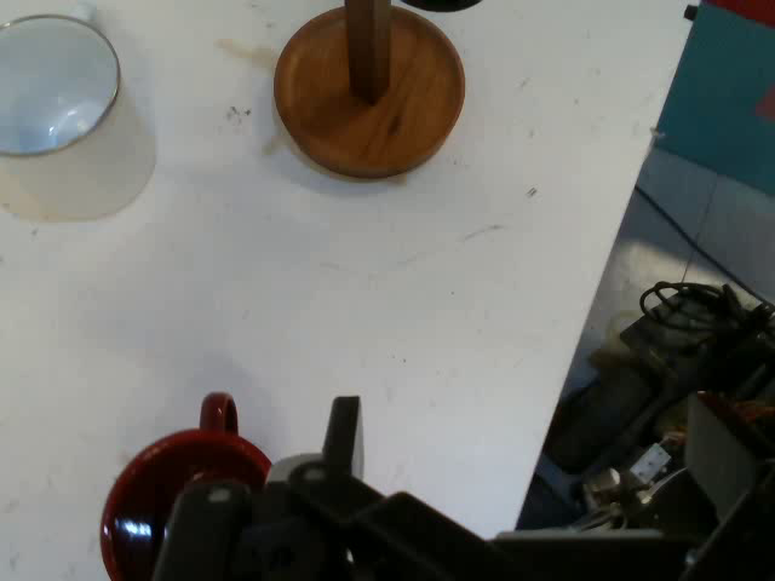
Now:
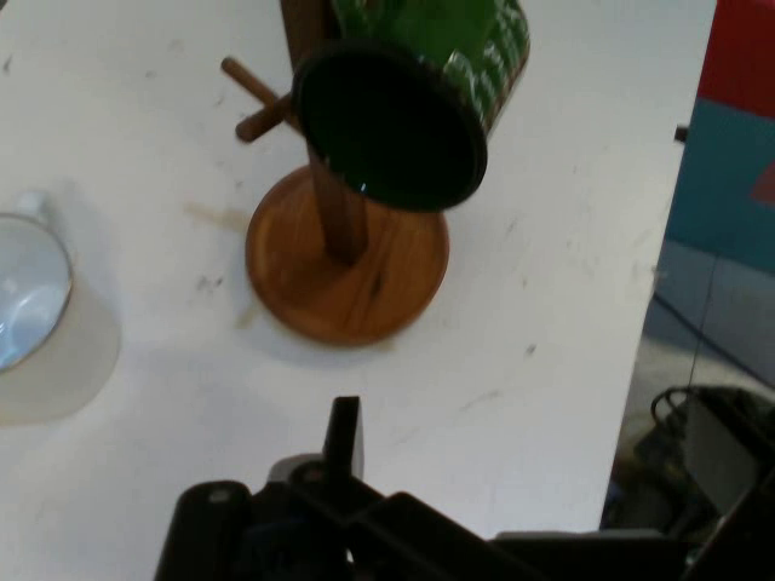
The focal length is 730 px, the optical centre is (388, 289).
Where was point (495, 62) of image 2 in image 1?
out of view
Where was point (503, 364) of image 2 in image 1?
[504, 204]
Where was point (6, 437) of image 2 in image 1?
[50, 232]
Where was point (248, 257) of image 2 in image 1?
[277, 89]
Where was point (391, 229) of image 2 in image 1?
[412, 74]
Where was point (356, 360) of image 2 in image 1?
[371, 190]
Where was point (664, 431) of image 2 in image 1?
[650, 319]
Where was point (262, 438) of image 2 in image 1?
[281, 251]
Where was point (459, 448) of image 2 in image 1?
[458, 271]
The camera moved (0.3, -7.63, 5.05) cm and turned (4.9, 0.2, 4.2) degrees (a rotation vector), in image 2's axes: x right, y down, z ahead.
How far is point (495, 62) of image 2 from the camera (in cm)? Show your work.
In image 1: out of view, so can't triangulate
Estimated depth ~ 30.6 cm
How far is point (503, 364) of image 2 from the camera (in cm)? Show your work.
In image 1: (504, 204)
Lens distortion: small
Without the rotation = (504, 204) rotated by (-4.9, -0.2, -4.2) degrees = (496, 259)
Shift in y = 259 - 364 = -105 px
Pixels from centre = 259 - 289 = -30 px
Depth = (focal length * move down - pixels from centre * move ahead) / shift = (730 * (-7.63) - (-30) * 5.05) / (-105) = (-5569.9 - (-151.5)) / (-105) = -5418.4 / (-105) = 51.6 cm
